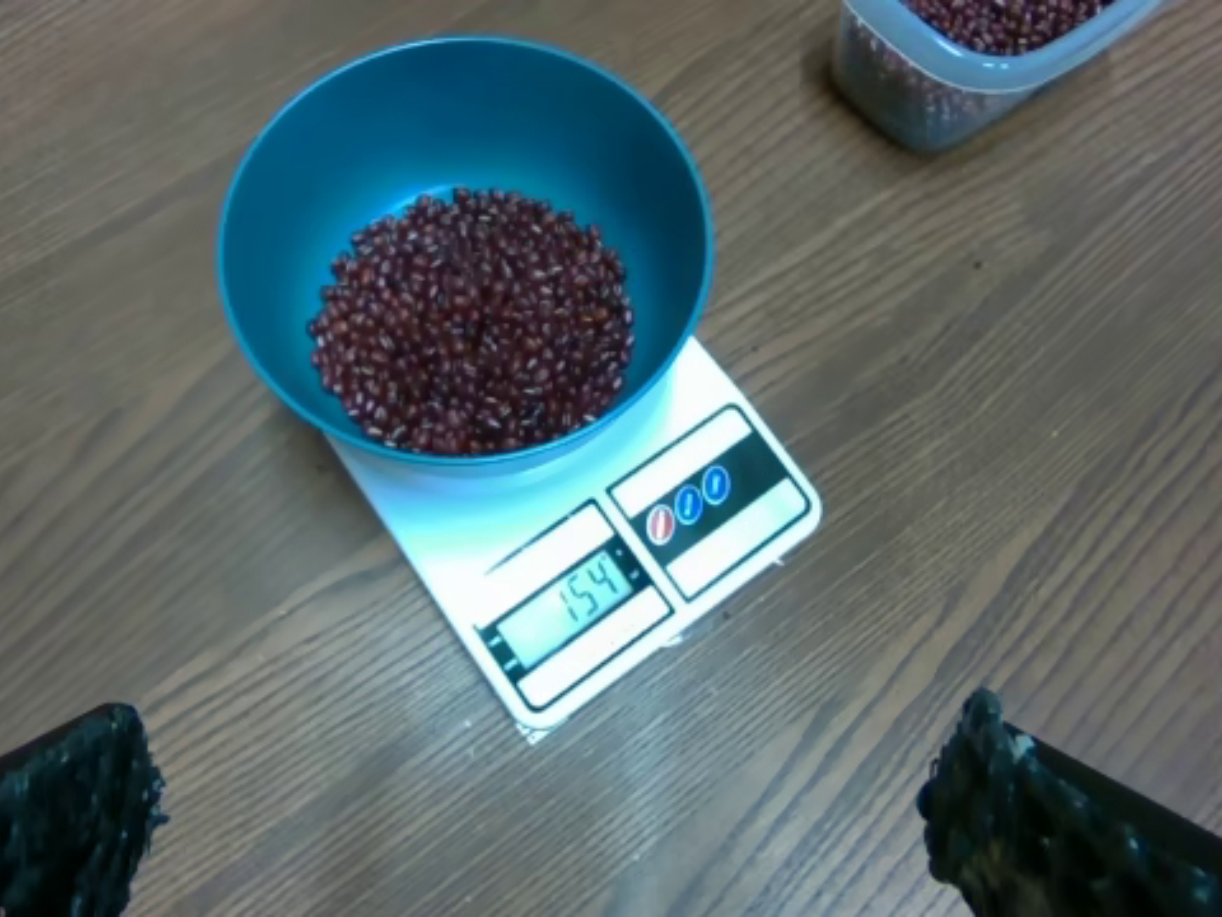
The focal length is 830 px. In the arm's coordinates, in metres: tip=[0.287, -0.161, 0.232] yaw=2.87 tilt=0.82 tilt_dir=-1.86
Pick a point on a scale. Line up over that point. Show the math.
Scale: pixel (721, 523)
Going straight down, the gripper lands at: (541, 771)
Error right in the picture ~ 0.071 m
Error up in the picture ~ 0.096 m
Picture right, in the arm's axes = (cos(yaw), sin(yaw)) = (cos(2.87), sin(2.87)) = (-0.963, 0.268)
Picture up, in the arm's axes = (-sin(yaw), cos(yaw)) = (-0.268, -0.963)
Move = error right * picture right + error up * picture up = 0.071 * (-0.963, 0.268) + 0.096 * (-0.268, -0.963) = (-0.094, -0.073) m
Target = tip + move = (0.287, -0.161) + (-0.094, -0.073) = (0.193, -0.234) m
Length of the move = sqrt((-0.094)**2 + (-0.073)**2) = 0.119 m
Already lined up (within 0.02 m)? 0.119 >= 0.02, so no
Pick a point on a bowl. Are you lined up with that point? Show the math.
Bowl: pixel (505, 115)
Going straight down, the gripper lands at: (541, 771)
Error right in the picture ~ -0.021 m
Error up in the picture ~ 0.245 m
Picture right, in the arm's axes = (cos(yaw), sin(yaw)) = (cos(2.87), sin(2.87)) = (-0.963, 0.268)
Picture up, in the arm's axes = (-sin(yaw), cos(yaw)) = (-0.268, -0.963)
Move = error right * picture right + error up * picture up = -0.021 * (-0.963, 0.268) + 0.245 * (-0.268, -0.963) = (-0.045, -0.242) m
Target = tip + move = (0.287, -0.161) + (-0.045, -0.242) = (0.242, -0.403) m
Length of the move = sqrt((-0.045)**2 + (-0.242)**2) = 0.246 m
Lined up (within 0.02 m)? 0.246 >= 0.02, so no
